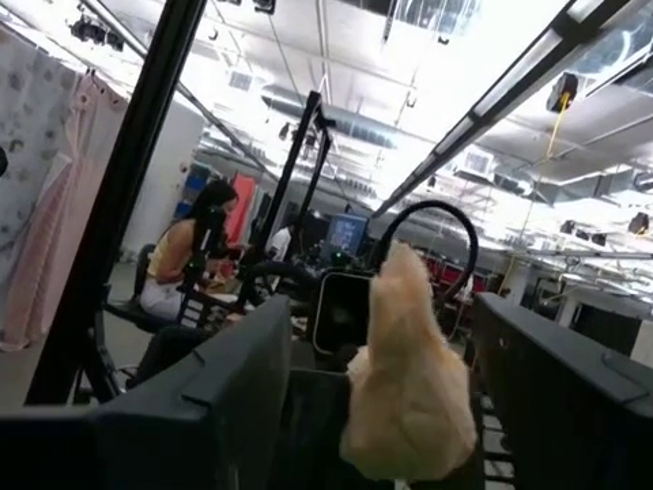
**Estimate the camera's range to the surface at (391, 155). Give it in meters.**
5.509

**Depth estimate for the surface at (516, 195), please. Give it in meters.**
5.568

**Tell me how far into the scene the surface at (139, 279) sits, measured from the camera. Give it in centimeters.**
251.8

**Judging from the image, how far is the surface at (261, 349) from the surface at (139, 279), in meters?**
2.662

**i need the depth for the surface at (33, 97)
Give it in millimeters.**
2630

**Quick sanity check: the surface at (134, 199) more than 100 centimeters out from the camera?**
No.

